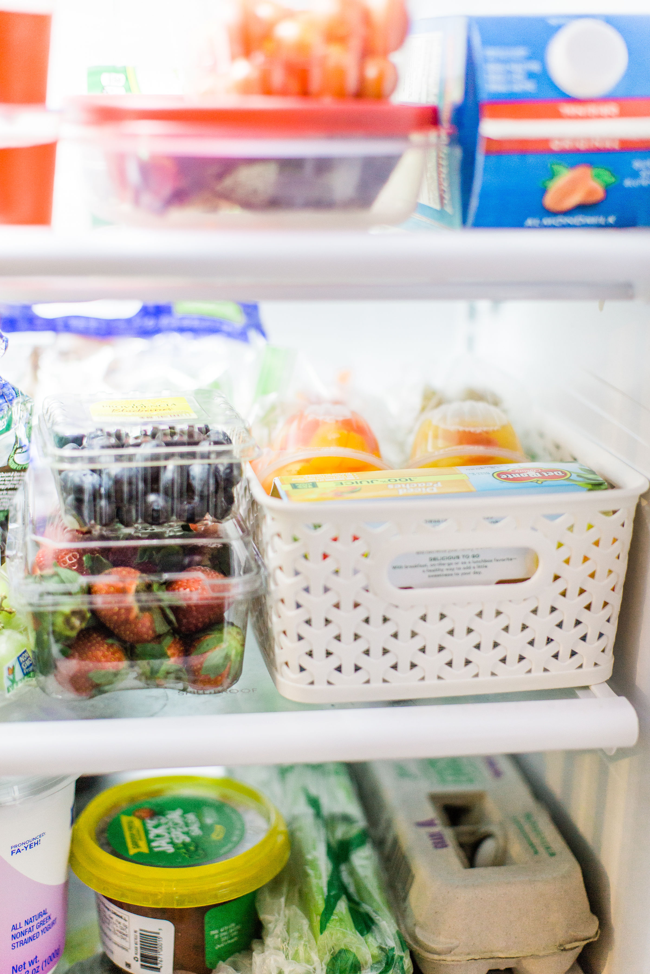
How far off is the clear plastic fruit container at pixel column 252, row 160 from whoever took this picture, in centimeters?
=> Estimated at 59.1 cm.
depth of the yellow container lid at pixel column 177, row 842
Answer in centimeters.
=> About 74.5 cm from the camera.
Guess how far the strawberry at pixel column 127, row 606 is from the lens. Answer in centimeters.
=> About 63.9 cm from the camera.
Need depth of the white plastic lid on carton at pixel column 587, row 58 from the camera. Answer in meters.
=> That's 0.602 m.
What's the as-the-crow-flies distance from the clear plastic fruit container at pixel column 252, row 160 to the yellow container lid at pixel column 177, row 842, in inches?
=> roughly 15.9 in
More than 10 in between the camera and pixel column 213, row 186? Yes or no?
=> yes
